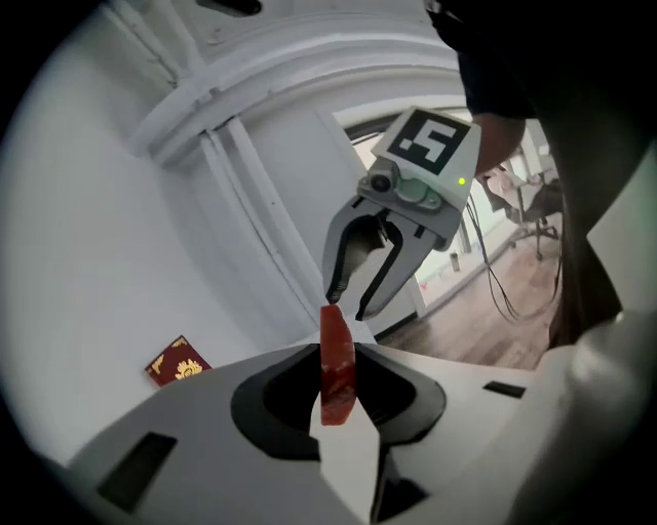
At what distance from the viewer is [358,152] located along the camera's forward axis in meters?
1.18

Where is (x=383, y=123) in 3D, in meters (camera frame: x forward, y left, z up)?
(1.100, -0.507, 1.291)

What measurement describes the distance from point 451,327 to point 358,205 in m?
1.57

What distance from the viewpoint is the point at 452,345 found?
1.00m

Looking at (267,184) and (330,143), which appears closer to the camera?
(267,184)

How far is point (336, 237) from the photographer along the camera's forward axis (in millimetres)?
153

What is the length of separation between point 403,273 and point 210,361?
0.70 m

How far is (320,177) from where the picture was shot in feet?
2.99

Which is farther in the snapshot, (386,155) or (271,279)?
(271,279)

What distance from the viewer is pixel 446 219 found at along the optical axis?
0.10 metres

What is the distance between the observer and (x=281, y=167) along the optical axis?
0.86 metres

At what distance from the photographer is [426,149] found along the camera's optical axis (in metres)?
0.09

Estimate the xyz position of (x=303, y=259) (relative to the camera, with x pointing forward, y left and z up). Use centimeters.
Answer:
(82.4, 13.5, 1.5)

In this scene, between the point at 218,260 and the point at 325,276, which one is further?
the point at 218,260

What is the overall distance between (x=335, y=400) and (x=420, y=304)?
59.49 inches

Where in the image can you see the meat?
[337,361]

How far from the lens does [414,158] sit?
98 millimetres

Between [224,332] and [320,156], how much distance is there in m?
1.13
